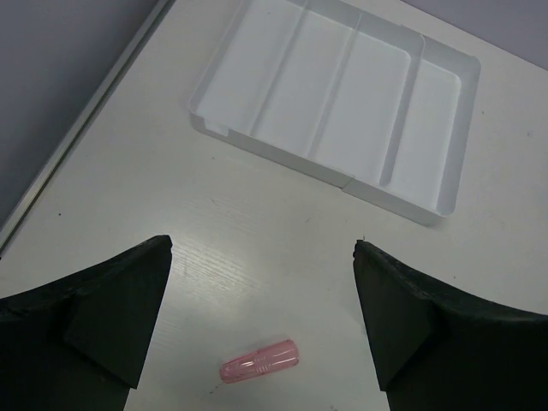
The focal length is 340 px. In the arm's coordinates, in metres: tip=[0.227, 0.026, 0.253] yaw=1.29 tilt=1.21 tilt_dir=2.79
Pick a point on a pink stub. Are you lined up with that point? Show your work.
Pink stub: at (280, 355)
Spot straight below the gripper: (227, 290)
Error right in the picture ≈ 0.059 m
Error up in the picture ≈ -0.067 m
Picture right, in the arm's axes = (cos(yaw), sin(yaw)) = (cos(1.29), sin(1.29)) = (0.277, 0.961)
Picture up, in the arm's axes = (-sin(yaw), cos(yaw)) = (-0.961, 0.277)
Move = error right * picture right + error up * picture up = 0.059 * (0.277, 0.961) + (-0.067) * (-0.961, 0.277) = (0.081, 0.038) m
New position = tip + move = (0.227, 0.026) + (0.081, 0.038) = (0.308, 0.064) m
Length of the move = sqrt(0.081^2 + 0.038^2) = 0.089 m
Lined up (within 0.02 m)? 0.089 >= 0.02, so no
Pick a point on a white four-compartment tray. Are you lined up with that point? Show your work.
White four-compartment tray: at (322, 87)
Spot straight below the gripper: (227, 290)
Error right in the picture ≈ 0.117 m
Error up in the picture ≈ 0.279 m
Picture right, in the arm's axes = (cos(yaw), sin(yaw)) = (cos(1.29), sin(1.29)) = (0.277, 0.961)
Picture up, in the arm's axes = (-sin(yaw), cos(yaw)) = (-0.961, 0.277)
Move = error right * picture right + error up * picture up = 0.117 * (0.277, 0.961) + 0.279 * (-0.961, 0.277) = (-0.236, 0.190) m
New position = tip + move = (0.227, 0.026) + (-0.236, 0.190) = (-0.009, 0.216) m
Length of the move = sqrt((-0.236)^2 + 0.190^2) = 0.303 m
Lined up (within 0.02 m)? 0.303 >= 0.02, so no
